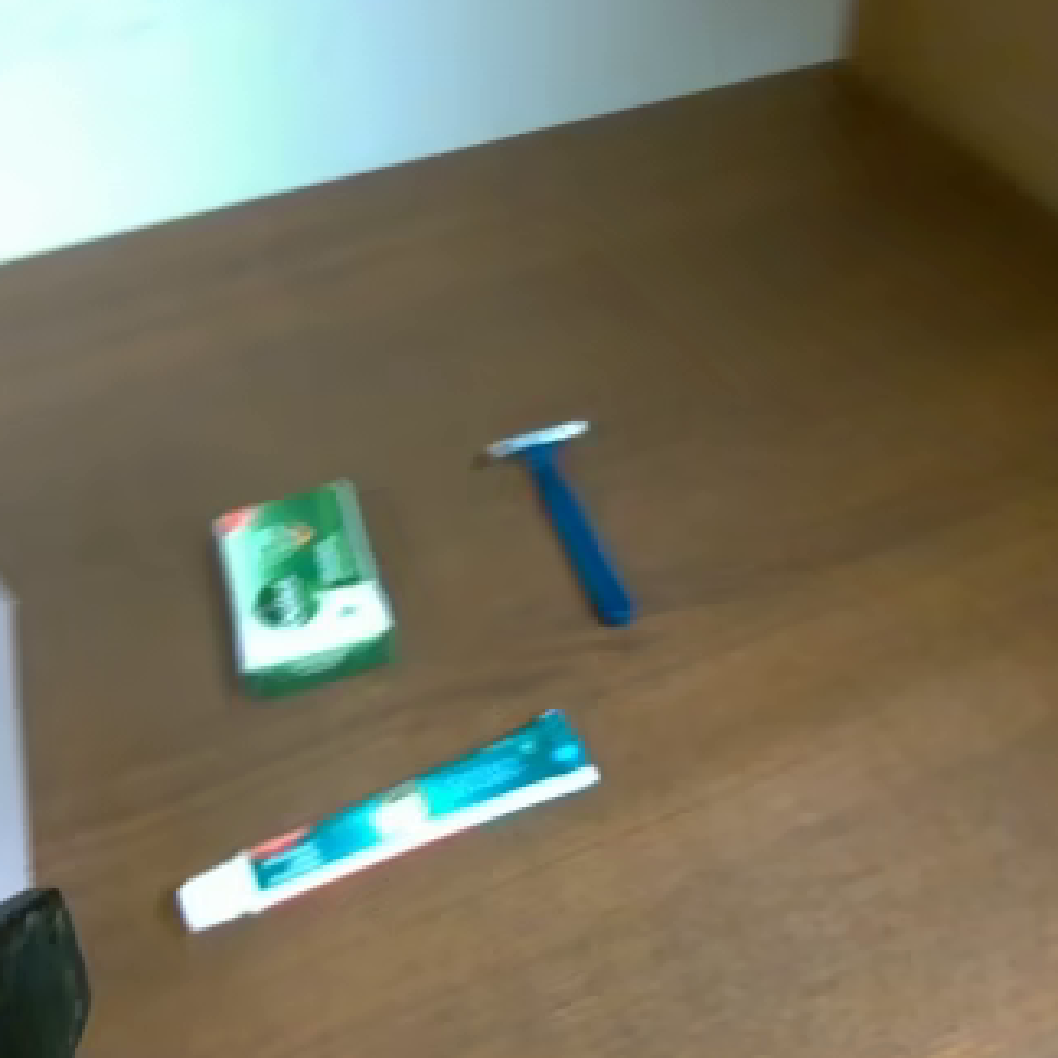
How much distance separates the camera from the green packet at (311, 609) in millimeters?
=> 417 mm.
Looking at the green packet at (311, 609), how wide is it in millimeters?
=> 59 mm.
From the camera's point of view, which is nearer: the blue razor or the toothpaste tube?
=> The toothpaste tube.
